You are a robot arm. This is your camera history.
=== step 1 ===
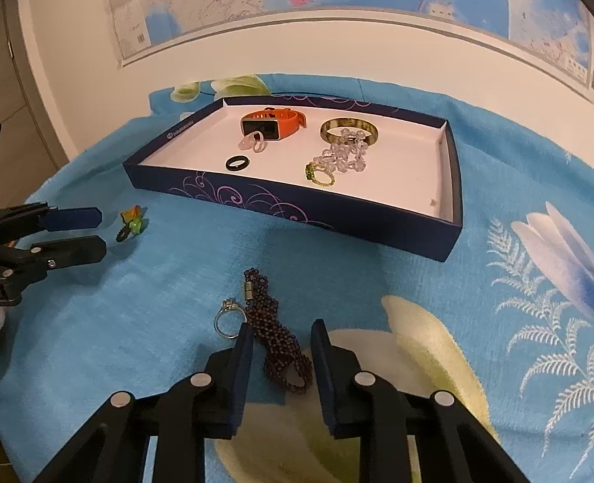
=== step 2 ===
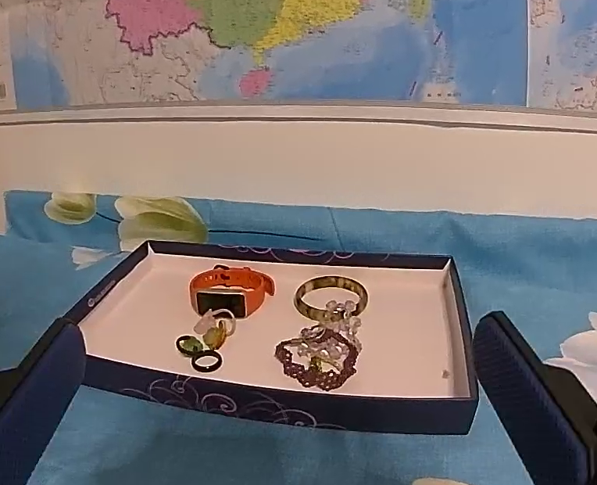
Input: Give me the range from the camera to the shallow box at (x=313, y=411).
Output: About 27.2 cm
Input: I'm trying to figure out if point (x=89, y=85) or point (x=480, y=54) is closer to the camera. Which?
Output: Point (x=480, y=54)
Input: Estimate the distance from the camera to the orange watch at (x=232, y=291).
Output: About 38.1 cm
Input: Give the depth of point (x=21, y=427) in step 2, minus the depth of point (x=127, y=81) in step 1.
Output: -41.9 cm
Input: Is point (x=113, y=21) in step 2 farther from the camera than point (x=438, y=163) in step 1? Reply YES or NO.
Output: YES
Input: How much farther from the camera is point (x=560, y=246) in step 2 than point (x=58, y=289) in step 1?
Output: 28.6 cm
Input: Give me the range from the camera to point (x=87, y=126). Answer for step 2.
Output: About 54.0 cm
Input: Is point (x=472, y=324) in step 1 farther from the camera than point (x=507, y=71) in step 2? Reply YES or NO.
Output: NO
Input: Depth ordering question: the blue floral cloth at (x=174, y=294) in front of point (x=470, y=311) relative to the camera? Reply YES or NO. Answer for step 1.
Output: NO
